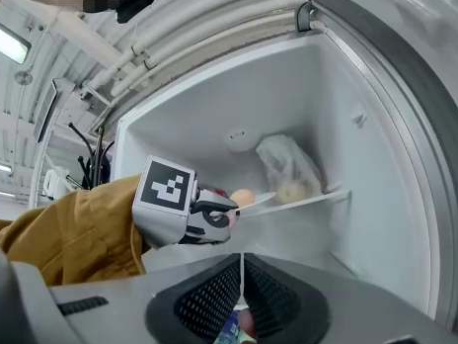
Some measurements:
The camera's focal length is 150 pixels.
1. Check whether the plastic bag at 293,174 measures more than 100 mm from side to side. Write 1 for yes and 0 for no.
1
